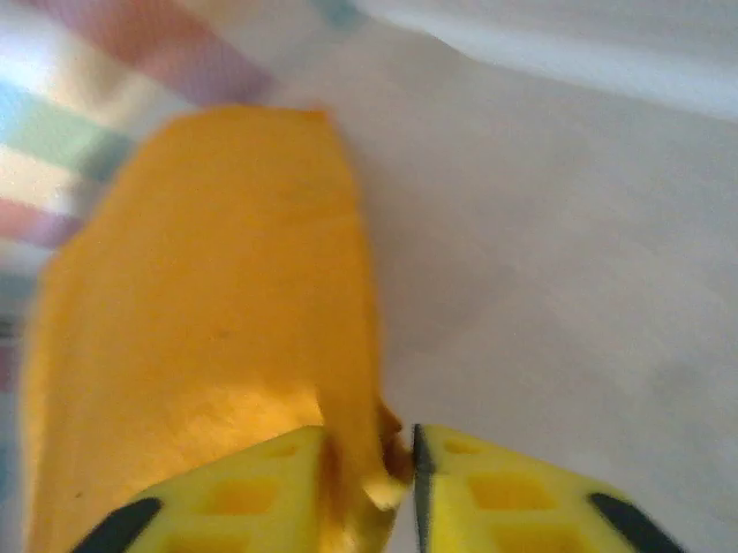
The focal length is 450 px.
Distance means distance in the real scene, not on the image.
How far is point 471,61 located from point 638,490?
327 millimetres

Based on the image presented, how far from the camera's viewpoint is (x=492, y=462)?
0.071m

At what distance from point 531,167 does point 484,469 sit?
0.970 ft

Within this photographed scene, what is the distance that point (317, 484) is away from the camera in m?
0.072

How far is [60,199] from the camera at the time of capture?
58.8 centimetres

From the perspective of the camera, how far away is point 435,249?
0.354 m

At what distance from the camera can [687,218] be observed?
0.266 meters

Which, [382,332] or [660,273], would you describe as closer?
[660,273]

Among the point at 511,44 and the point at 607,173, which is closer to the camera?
the point at 607,173

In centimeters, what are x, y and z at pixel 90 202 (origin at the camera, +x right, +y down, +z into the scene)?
(-36.8, -10.2, 60.6)

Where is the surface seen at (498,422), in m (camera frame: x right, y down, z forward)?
(0.091, 0.097, 0.303)

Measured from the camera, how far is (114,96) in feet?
1.567

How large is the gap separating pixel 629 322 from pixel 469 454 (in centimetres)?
24.4

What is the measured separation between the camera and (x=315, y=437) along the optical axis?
0.082 meters

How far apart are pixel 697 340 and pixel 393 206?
0.753 ft

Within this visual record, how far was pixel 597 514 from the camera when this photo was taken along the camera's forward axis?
0.187 ft

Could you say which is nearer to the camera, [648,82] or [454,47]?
[648,82]
